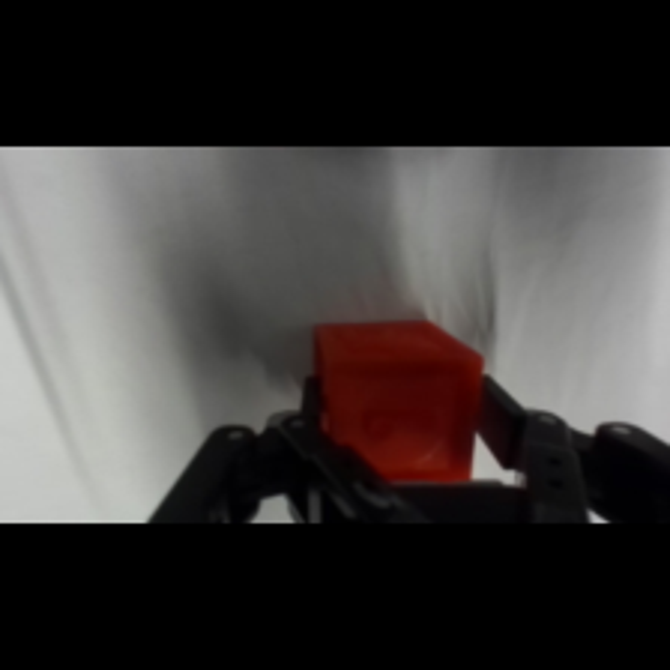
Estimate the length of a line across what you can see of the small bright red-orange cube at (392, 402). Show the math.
Actual span: about 6.1 cm
Opposite edges: (318, 402), (480, 402)
Span in the image = 480 - 318 = 162 px
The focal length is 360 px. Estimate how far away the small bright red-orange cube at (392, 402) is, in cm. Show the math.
Depth = focal length * actual span / span in the image = 360 * 6.1 / 162 = 13.6 cm
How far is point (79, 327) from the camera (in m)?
0.15
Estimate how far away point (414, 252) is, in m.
0.16
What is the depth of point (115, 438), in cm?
17.0
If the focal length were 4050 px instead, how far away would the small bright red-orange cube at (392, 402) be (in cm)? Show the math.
Depth = focal length * actual span / span in the image = 4050 * 6.1 / 162 = 152.5 cm
